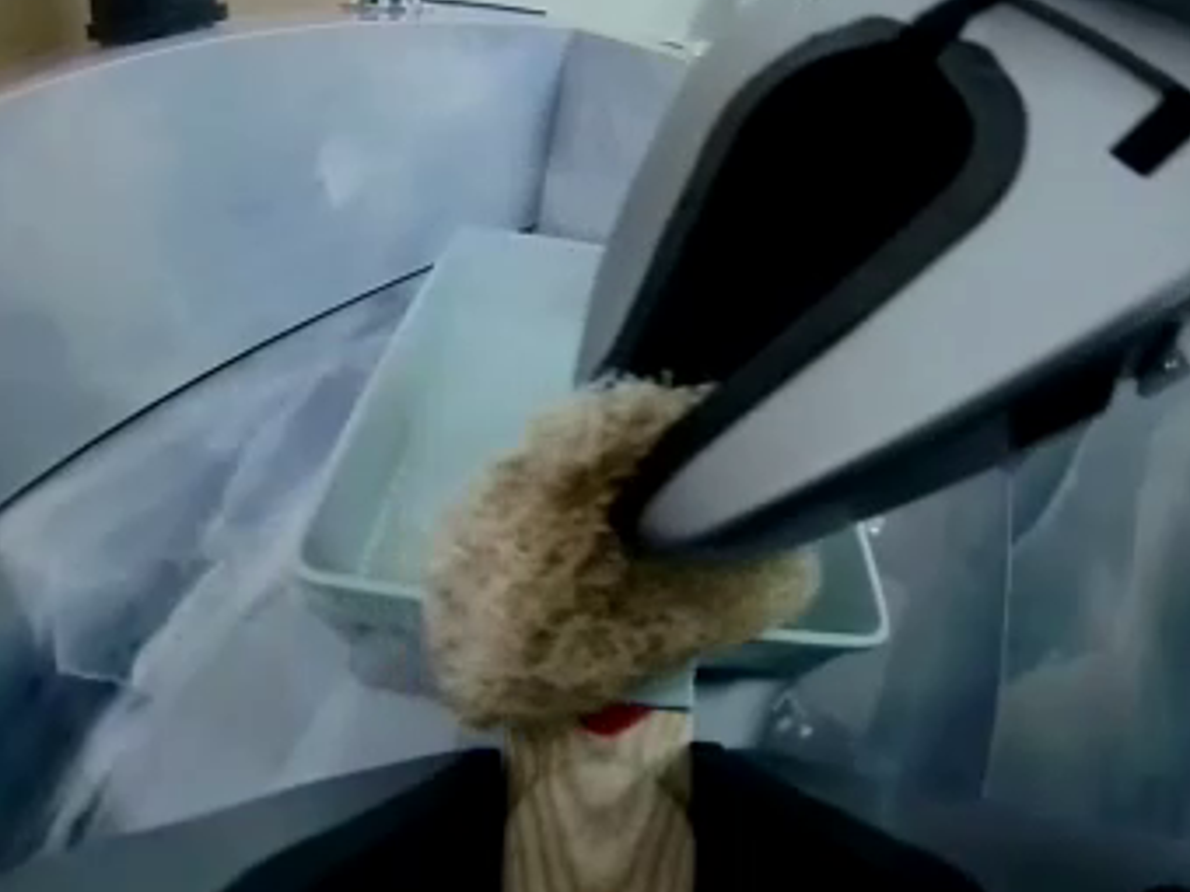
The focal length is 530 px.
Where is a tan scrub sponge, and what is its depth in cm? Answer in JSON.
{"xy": [547, 617], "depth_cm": 8.3}
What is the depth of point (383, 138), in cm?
20.3
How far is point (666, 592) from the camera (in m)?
0.104
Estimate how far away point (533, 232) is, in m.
0.346
